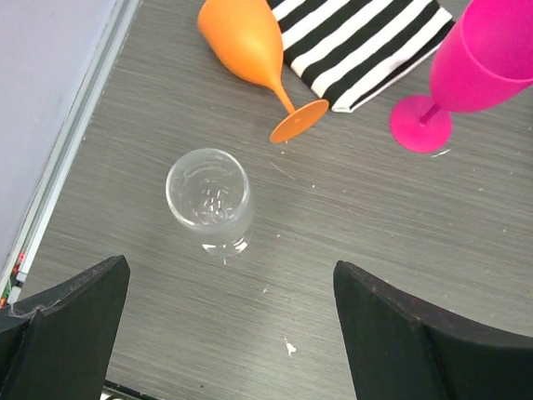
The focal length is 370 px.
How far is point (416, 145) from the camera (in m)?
0.436
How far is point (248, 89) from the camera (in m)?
0.459
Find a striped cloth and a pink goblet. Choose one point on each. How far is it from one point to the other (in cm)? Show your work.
Striped cloth: at (350, 48), depth: about 45.3 cm
Pink goblet: at (499, 27), depth: about 31.4 cm
Difference in the image plane: about 9.9 cm
Depth difference = 45.3 - 31.4 = 13.9 cm
Distance = sqrt(difference in the image plane^2 + depth difference^2) = sqrt(9.9^2 + 13.9^2) = 17.1 cm
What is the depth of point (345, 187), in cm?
43.3
